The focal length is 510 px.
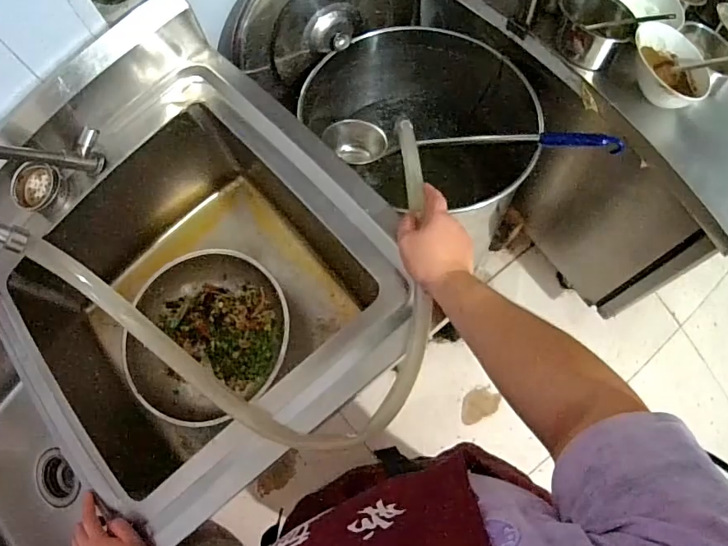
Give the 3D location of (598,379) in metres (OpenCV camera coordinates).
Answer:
(0.182, 0.075, 0.357)

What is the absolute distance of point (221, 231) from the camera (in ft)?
2.92

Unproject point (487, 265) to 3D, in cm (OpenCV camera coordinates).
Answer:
(37.6, -3.1, 152.3)

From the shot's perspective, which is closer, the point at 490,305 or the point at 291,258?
the point at 490,305

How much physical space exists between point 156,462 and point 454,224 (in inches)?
25.33

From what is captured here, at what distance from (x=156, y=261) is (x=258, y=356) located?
27.8 cm

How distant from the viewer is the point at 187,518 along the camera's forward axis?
1.706 ft

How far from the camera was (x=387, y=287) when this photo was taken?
585mm

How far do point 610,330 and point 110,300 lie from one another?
1.43m

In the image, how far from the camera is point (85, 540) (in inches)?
18.58

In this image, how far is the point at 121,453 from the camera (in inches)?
31.18

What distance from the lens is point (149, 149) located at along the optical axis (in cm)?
71.1

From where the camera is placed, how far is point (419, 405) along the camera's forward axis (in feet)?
4.79

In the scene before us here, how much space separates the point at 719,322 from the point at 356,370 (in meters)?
1.53

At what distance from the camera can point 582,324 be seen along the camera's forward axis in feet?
4.82

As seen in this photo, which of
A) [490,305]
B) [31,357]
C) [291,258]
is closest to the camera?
[490,305]

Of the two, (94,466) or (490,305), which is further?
(94,466)

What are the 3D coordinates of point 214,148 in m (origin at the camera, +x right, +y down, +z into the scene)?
(-0.247, -0.218, 0.818)

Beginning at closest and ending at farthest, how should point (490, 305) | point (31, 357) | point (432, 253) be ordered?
point (490, 305) < point (432, 253) < point (31, 357)

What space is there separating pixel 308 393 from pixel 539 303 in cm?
110.9

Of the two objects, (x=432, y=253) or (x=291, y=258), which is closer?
(x=432, y=253)

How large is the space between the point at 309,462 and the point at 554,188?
38.89 inches

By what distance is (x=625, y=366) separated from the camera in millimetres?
1402
